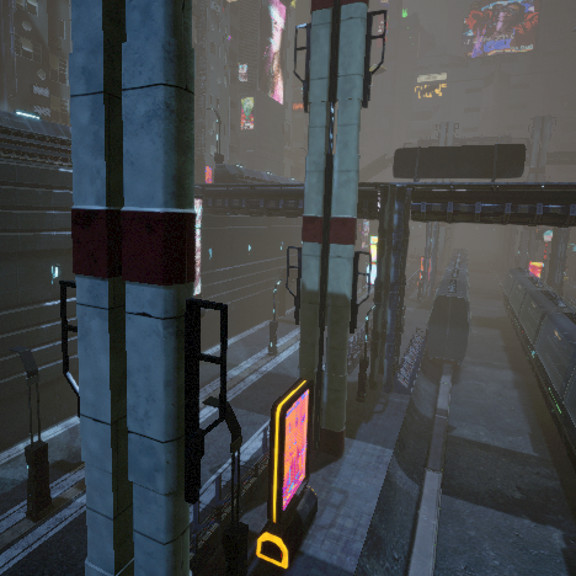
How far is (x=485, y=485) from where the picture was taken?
17.7 metres

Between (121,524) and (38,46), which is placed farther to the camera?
(38,46)

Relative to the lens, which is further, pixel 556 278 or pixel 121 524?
pixel 556 278

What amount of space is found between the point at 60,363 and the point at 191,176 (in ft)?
54.0

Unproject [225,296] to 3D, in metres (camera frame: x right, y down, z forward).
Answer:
(-4.90, 0.54, 31.02)

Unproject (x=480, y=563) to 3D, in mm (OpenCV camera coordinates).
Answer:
(6435, 9141, 13860)

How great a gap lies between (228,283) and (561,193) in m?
22.1

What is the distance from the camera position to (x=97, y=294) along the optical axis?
21.4 ft

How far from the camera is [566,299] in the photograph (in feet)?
160

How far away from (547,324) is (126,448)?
26.3 metres

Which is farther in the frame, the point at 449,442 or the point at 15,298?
the point at 449,442

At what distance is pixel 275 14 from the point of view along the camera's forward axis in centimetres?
5905

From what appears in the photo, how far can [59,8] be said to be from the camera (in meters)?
28.4

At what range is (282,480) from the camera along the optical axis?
11.6 m

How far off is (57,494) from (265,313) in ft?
81.6

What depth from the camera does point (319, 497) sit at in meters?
15.0

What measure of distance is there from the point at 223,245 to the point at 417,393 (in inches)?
675

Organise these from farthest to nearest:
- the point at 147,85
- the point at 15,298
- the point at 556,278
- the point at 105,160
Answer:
the point at 556,278
the point at 15,298
the point at 105,160
the point at 147,85

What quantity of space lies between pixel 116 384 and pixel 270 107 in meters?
57.5

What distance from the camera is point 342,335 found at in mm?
16368

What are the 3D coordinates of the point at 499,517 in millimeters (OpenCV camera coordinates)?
(8153, 8809, 15914)

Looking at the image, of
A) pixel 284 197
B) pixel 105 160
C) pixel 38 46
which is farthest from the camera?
pixel 38 46

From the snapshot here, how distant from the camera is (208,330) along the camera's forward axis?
2979cm
